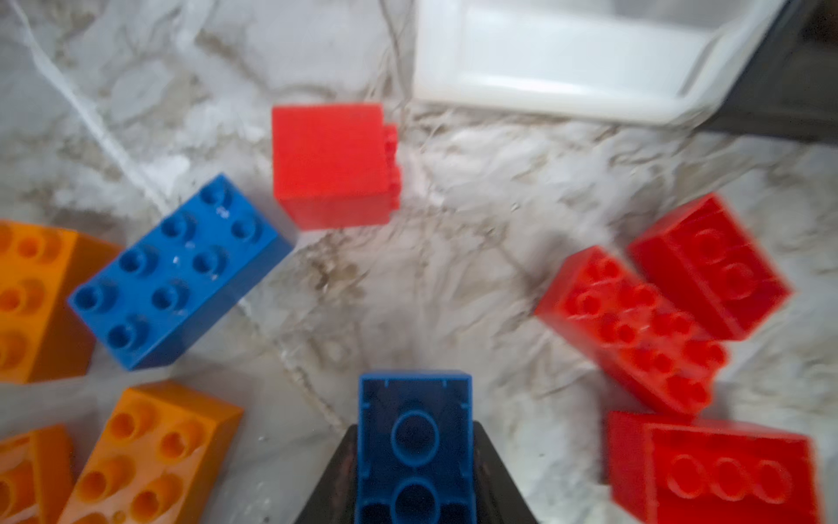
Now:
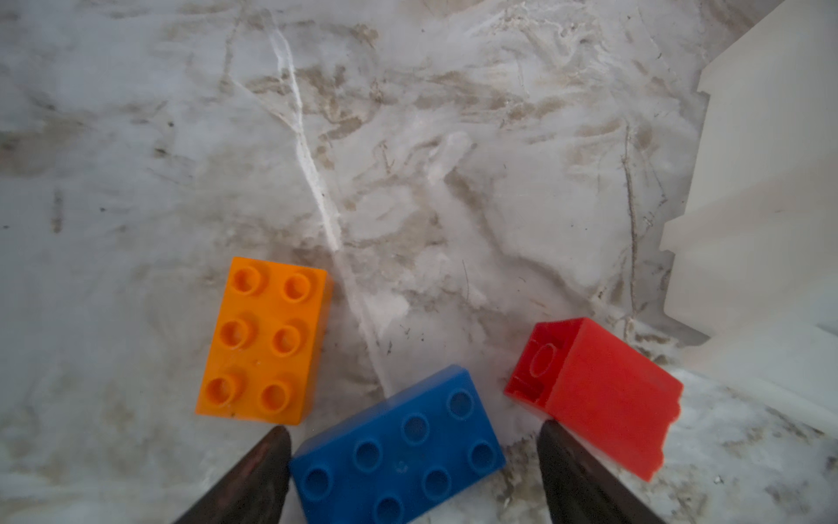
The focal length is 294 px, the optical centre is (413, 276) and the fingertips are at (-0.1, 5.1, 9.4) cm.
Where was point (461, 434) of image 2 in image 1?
[223, 220]
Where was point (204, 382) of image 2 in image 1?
out of view
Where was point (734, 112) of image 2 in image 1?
out of view
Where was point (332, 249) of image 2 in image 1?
[98, 136]
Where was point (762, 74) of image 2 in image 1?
out of view
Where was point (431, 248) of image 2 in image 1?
[197, 105]
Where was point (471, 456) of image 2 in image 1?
[231, 231]
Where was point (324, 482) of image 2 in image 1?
[98, 297]
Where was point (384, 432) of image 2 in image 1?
[151, 241]
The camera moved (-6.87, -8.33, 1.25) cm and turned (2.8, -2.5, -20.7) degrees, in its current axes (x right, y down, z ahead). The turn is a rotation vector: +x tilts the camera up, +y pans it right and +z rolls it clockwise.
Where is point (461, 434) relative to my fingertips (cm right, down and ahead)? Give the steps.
Same point in image 1: (223, 220)
Lens distortion: small
Corrected for the turn = (223, 220) rotated by (-2.8, 2.5, 20.7) degrees = (271, 177)
Parallax in y = 177 - 434 = -257 px
Pixels from centre = 177 - 276 = -99 px
Depth = (focal length * move down - pixels from centre * move ahead) / parallax = (294 * (-8.33) - (-99) * 1.25) / (-257) = (-2449.02 - (-123.75)) / (-257) = -2325.27 / (-257) = 9.0 cm
Right of the camera ≈ 1.5 cm
Down from the camera ≈ 4.6 cm
From the fingertips = (right, down, depth) - fingertips = (1.5, 4.6, 9.0) - (-0.1, 5.1, 9.4) = (1.6, -0.5, -0.4) cm
Would closing now pinch that exact spot? yes
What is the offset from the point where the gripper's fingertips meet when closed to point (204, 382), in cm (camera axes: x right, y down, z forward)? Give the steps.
Same point in image 1: out of view, so can't triangulate
Estimated depth ≈ 9.1 cm
Right of the camera ≈ -6.5 cm
Down from the camera ≈ 3.1 cm
From the fingertips = (right, down, depth) - fingertips = (-6.5, 3.1, 9.1) - (-0.1, 5.1, 9.4) = (-6.4, -2.0, -0.3) cm
Would closing now pinch that exact spot? no
